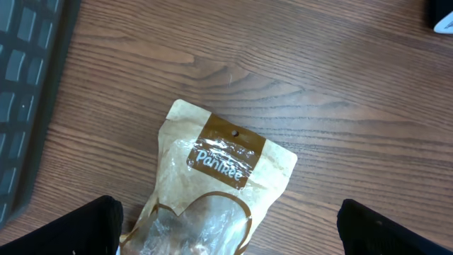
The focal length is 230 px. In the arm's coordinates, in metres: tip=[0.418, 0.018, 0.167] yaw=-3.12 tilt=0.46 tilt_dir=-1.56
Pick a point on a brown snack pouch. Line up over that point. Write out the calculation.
Brown snack pouch: at (225, 168)
Spot straight below the gripper: (225, 160)
Gap right in the picture ≈ -0.001 m
Gap up in the picture ≈ -0.009 m
Picture right, in the arm's axes = (cos(yaw), sin(yaw)) = (cos(-3.12), sin(-3.12)) = (-1.000, -0.022)
Picture up, in the arm's axes = (-sin(yaw), cos(yaw)) = (0.022, -1.000)
Move = gap right * picture right + gap up * picture up = -0.001 * (-1.000, -0.022) + (-0.009) * (0.022, -1.000) = (0.001, 0.009) m
Goal = tip + move = (0.418, 0.018) + (0.001, 0.009) = (0.419, 0.027) m
Length of the move = sqrt(0.001^2 + 0.009^2) = 0.009 m
Lined up to begin with (within 0.02 m)? 0.009 < 0.02, so yes
